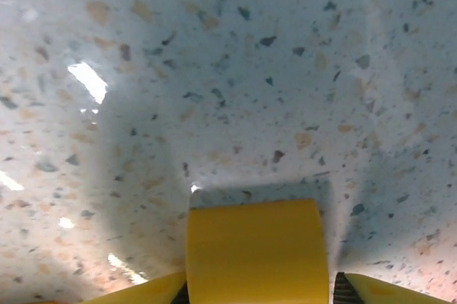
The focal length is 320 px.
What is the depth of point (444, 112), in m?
0.070
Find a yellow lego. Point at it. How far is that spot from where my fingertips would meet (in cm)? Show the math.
Where the fingertips would meet: at (267, 288), depth ≈ 9.3 cm
Yellow lego: at (258, 278), depth ≈ 6.9 cm
Forward = object depth − fingertip depth = 6.9 − 9.3 = -2.4 cm
Right of the fingertips ≈ -0.2 cm
Down from the fingertips ≈ -1.1 cm
Distance = √(forward² + right² + down²) = √((-2.4)² + (-0.2)² + (-1.1)²) = 2.6 cm
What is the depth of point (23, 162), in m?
0.068
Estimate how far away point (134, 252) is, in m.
0.086
